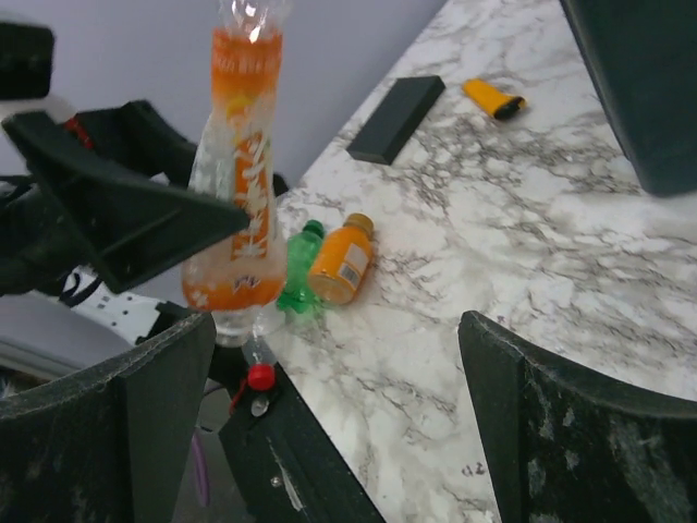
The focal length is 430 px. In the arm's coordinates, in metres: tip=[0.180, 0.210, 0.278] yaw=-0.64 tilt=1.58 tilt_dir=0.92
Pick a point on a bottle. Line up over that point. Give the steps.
Bottle: at (344, 256)
Where the gripper would land: (558, 479)
Offset right in the picture ≈ -0.158 m
Offset up in the picture ≈ 0.266 m
Picture right, in the arm's axes = (cos(yaw), sin(yaw)) = (cos(-0.64), sin(-0.64)) = (0.802, -0.597)
Picture up, in the arm's axes = (-sin(yaw), cos(yaw)) = (0.597, 0.802)
Move = offset right · picture right + offset up · picture up = -0.158 · (0.802, -0.597) + 0.266 · (0.597, 0.802) = (0.032, 0.308) m
Goal = tip + move = (0.180, 0.210) + (0.032, 0.308) = (0.212, 0.518) m
Distance to move = √(0.032² + 0.308²) = 0.310 m
Lined up to begin with (within 0.02 m)? 0.310 ≥ 0.02, so no
